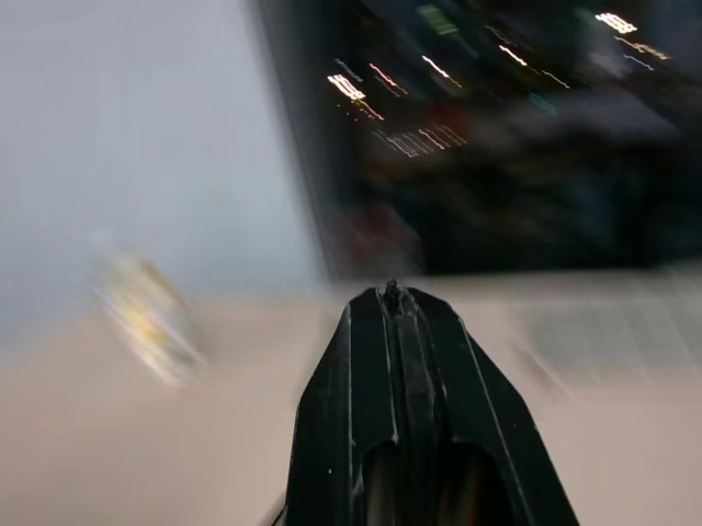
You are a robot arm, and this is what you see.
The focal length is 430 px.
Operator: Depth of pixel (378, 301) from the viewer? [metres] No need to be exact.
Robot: 0.09m
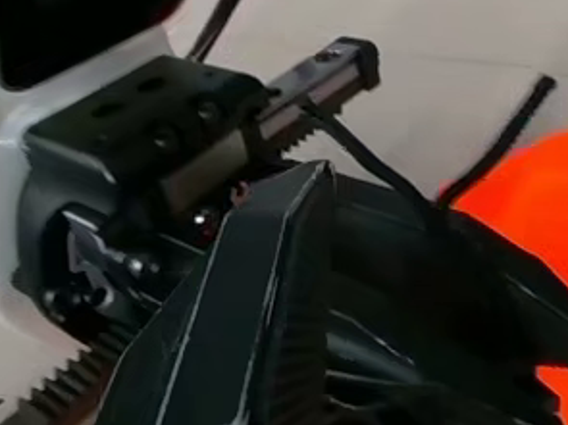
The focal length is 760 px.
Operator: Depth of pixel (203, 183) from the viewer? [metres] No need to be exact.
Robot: 0.15m
